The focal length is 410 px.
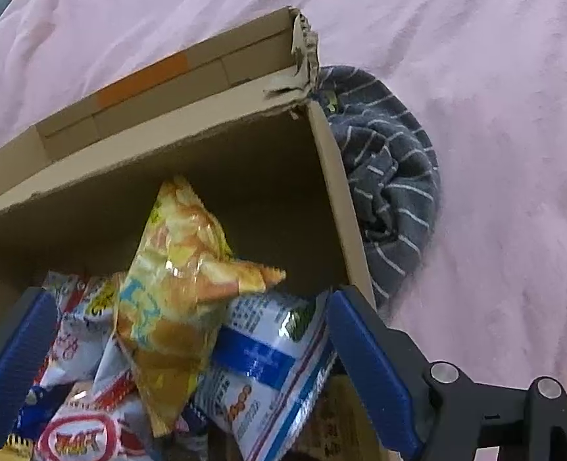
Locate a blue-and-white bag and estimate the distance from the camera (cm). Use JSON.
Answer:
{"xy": [268, 378], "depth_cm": 18.4}

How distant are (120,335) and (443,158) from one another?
248 mm

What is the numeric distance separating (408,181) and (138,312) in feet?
0.594

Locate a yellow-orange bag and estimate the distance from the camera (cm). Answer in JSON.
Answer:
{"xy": [182, 292], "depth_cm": 15.1}

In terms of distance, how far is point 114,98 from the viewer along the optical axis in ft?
1.120

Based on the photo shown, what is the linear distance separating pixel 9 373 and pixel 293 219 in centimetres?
20.4

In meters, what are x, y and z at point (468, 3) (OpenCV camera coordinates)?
(0.205, -0.219, 0.341)

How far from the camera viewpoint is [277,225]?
26.4cm

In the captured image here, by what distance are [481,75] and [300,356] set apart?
0.271 meters

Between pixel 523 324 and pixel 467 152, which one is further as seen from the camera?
pixel 467 152

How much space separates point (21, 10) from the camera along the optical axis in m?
0.514

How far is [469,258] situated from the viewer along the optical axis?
9.79 inches

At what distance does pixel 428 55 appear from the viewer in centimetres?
33.6

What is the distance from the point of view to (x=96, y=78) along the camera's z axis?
0.478 meters

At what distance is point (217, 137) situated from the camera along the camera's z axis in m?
0.176

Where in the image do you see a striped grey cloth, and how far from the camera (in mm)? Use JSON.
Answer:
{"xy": [393, 181], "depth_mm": 255}

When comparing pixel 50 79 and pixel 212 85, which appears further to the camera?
pixel 50 79

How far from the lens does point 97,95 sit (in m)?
0.341

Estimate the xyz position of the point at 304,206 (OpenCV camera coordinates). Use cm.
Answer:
(1.4, -1.5, 26.1)
